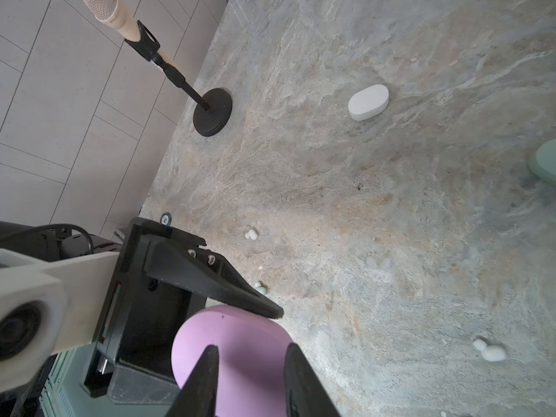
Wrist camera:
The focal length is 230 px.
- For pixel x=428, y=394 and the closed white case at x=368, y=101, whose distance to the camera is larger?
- The closed white case at x=368, y=101.
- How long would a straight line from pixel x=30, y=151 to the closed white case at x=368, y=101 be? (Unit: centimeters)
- Approx. 70.0 cm.
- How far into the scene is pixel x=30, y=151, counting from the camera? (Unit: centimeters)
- Approx. 46.1 cm.
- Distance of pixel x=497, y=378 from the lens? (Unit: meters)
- Approx. 0.295 m.
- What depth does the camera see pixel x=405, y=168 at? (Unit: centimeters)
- Approx. 38.8 cm.
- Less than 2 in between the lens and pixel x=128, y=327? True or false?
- False.
